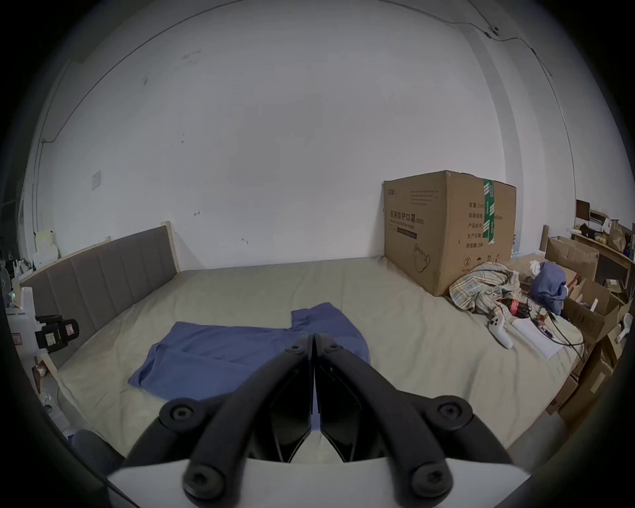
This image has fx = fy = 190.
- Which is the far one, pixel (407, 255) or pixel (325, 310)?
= pixel (407, 255)
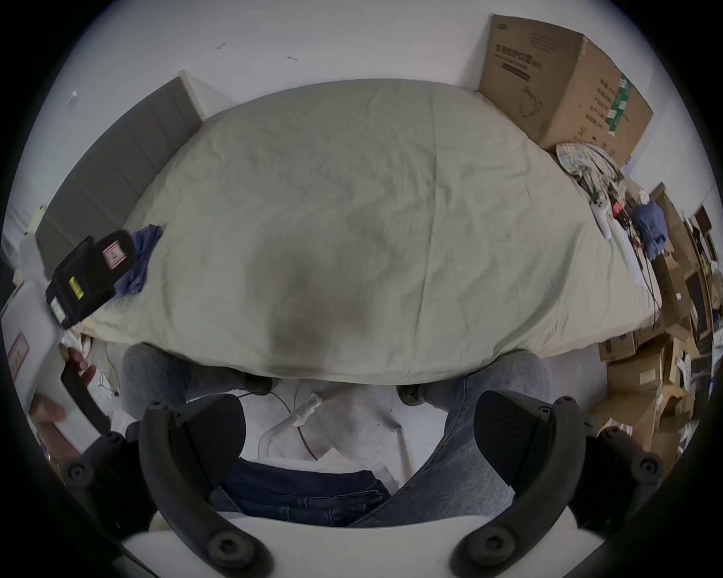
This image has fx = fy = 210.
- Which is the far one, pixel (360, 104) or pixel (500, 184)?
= pixel (360, 104)
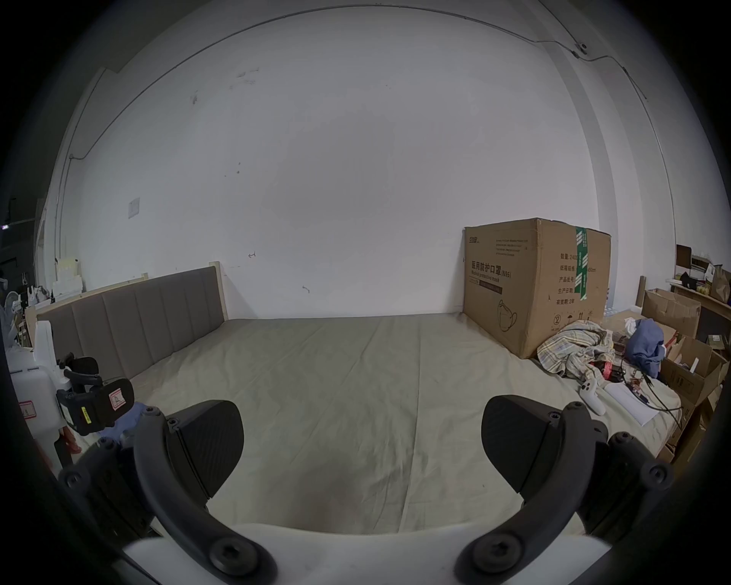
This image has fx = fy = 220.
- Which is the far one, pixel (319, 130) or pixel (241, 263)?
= pixel (241, 263)
